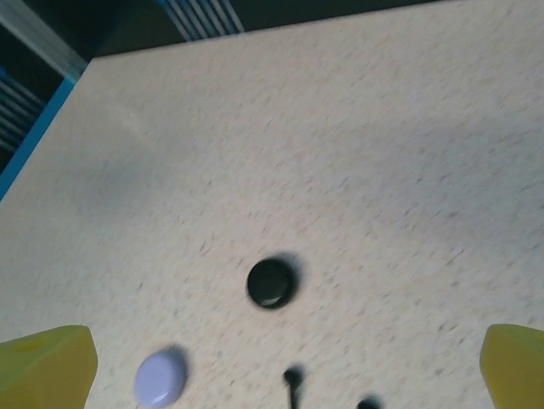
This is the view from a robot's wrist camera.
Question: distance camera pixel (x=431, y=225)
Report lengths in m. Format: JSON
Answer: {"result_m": 0.336}

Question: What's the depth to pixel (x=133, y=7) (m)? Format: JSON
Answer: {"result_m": 0.636}

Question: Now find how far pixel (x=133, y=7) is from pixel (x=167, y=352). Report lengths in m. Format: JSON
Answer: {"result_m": 0.544}

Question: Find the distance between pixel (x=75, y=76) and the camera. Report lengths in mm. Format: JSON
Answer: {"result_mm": 827}

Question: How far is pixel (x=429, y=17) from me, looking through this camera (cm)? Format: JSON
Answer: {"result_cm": 45.4}

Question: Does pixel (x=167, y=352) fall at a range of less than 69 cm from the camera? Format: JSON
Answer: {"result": true}

